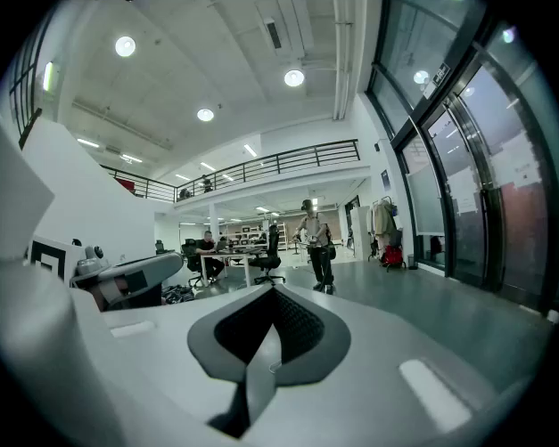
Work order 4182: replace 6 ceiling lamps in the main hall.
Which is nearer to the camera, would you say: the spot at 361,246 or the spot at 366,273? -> The spot at 366,273
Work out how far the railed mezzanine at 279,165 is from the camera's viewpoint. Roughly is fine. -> 4.1 meters
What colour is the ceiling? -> The ceiling is white.
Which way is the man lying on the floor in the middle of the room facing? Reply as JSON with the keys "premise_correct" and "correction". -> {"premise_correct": false, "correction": "The man in the middle of the room is standing, not lying on the floor."}
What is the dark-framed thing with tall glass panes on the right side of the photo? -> Glass doors and windows
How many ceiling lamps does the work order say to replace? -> 6 lamps
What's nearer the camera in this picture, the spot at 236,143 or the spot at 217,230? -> The spot at 217,230
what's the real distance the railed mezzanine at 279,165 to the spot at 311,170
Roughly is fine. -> 1.1 meters
